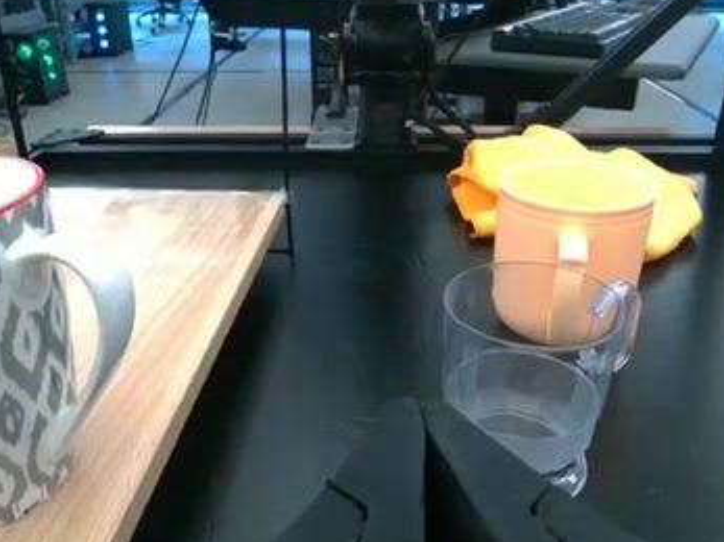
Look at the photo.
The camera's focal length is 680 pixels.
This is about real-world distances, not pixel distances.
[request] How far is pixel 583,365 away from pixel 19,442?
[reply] About 20.1 cm.
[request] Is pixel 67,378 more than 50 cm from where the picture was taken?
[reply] No.
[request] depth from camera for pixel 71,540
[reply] About 20.9 cm.
